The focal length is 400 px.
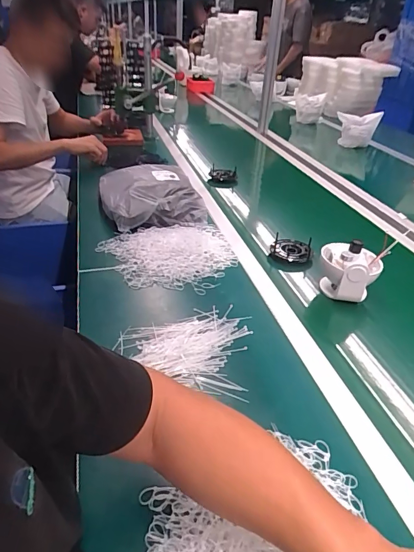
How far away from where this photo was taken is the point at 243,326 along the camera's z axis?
694mm

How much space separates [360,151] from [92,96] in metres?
1.610

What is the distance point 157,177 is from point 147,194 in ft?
0.390

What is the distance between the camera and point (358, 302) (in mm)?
785

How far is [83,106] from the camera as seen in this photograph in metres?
2.505

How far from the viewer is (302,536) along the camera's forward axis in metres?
0.302

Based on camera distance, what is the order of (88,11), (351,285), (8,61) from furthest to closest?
(88,11) > (8,61) > (351,285)

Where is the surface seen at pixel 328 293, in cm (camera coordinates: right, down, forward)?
(24.7, 3.6, 80.5)

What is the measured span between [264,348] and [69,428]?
1.338 feet

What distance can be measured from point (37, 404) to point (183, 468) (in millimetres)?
144

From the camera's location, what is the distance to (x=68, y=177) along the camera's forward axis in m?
1.611

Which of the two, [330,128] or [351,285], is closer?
[351,285]

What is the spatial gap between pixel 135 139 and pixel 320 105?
115.9cm

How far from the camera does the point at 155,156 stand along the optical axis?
57.06 inches

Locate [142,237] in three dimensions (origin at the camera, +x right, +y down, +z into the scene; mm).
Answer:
(-149, -88, 918)

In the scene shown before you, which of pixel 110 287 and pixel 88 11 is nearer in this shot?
pixel 110 287

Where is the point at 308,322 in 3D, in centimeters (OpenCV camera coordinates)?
(20.7, 9.6, 80.9)

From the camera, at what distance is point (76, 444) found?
32.4 centimetres

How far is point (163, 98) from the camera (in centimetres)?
203.9

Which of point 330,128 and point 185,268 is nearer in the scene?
point 185,268

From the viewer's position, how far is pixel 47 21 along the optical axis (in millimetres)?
1050

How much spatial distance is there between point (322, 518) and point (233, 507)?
0.071 m

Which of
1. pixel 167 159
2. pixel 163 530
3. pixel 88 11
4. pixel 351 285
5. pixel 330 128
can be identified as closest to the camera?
pixel 163 530
